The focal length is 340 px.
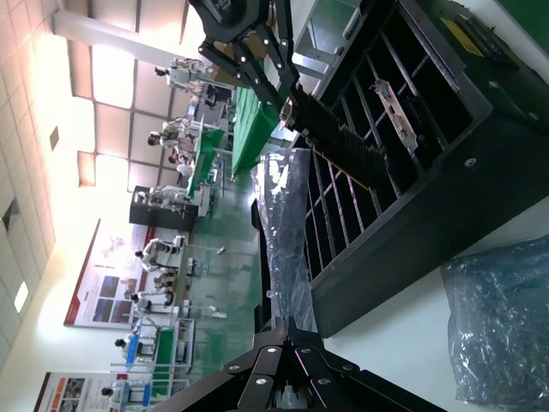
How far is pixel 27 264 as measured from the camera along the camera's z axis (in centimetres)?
624.9

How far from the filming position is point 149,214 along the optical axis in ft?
25.39

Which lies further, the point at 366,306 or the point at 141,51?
the point at 141,51

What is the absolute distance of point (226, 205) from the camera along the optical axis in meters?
6.01

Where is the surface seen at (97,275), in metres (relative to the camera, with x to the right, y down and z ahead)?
(-3.912, 1.581, 7.482)

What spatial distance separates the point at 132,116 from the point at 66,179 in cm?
209.8

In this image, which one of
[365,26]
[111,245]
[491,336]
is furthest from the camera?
[111,245]

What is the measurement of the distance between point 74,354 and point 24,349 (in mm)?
858

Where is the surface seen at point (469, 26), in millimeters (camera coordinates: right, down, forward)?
(247, -223, 417)

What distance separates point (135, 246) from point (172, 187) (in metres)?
2.40

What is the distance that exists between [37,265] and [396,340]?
26.169 ft

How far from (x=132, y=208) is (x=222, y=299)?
3.77 metres

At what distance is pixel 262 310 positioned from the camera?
26.79 inches

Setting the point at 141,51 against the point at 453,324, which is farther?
the point at 141,51

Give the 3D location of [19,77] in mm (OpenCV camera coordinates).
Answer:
(-3658, -1832, 4814)

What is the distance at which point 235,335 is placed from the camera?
413.8cm

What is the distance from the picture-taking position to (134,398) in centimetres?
577.8

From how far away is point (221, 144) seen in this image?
5601 mm

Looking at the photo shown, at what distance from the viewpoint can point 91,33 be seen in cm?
543.0

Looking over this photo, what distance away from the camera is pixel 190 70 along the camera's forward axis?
5055 millimetres

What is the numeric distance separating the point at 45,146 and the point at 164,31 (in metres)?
2.99

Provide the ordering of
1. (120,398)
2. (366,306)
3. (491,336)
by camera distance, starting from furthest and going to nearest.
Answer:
(120,398) → (366,306) → (491,336)
